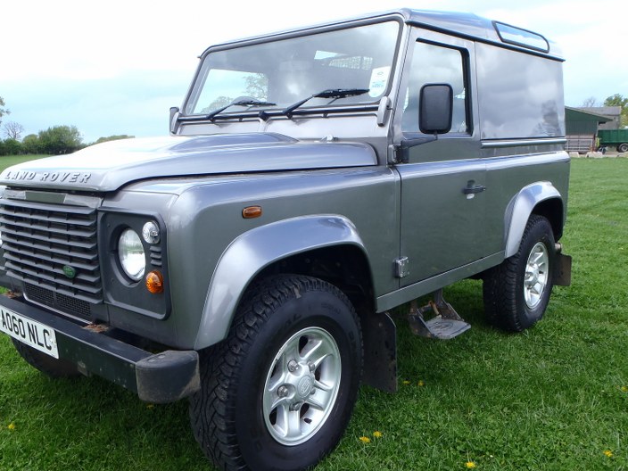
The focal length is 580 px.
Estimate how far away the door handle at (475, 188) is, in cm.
297.0
